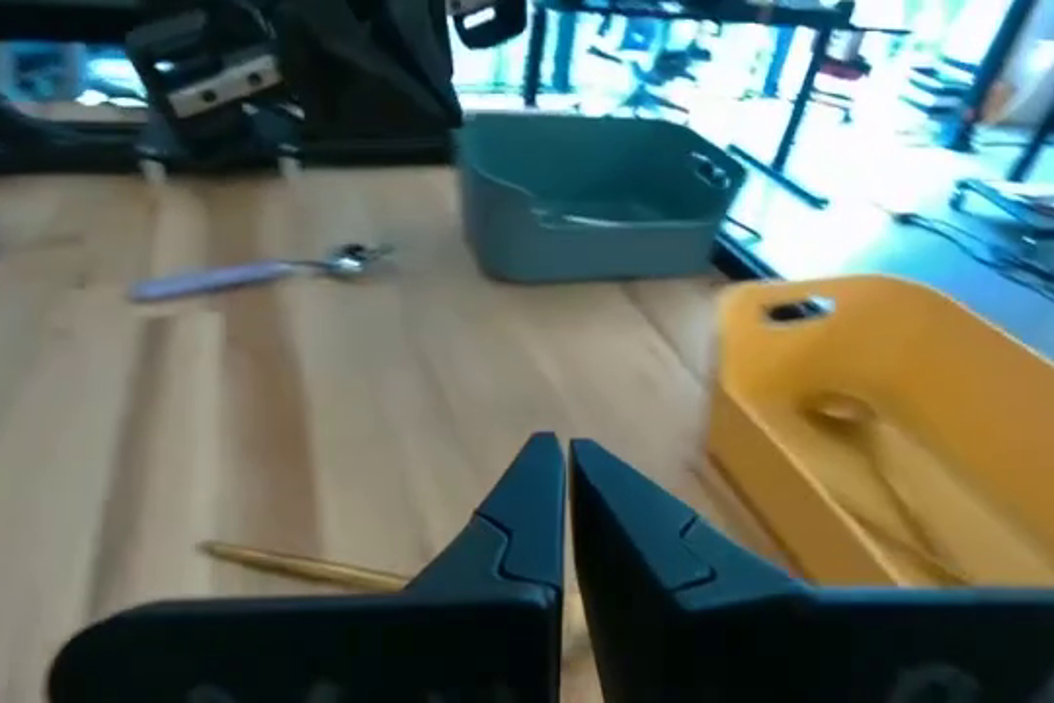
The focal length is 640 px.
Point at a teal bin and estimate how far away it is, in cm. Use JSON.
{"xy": [596, 194], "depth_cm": 55.9}
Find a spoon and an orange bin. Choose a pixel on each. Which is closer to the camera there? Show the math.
Spoon: pixel (348, 262), depth ≈ 43.8 cm
Orange bin: pixel (951, 487), depth ≈ 32.5 cm
Depths: 32.5 < 43.8
Closer to the camera: orange bin
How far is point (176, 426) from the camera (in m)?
0.31
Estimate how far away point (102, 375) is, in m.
0.33
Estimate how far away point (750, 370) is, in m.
0.35
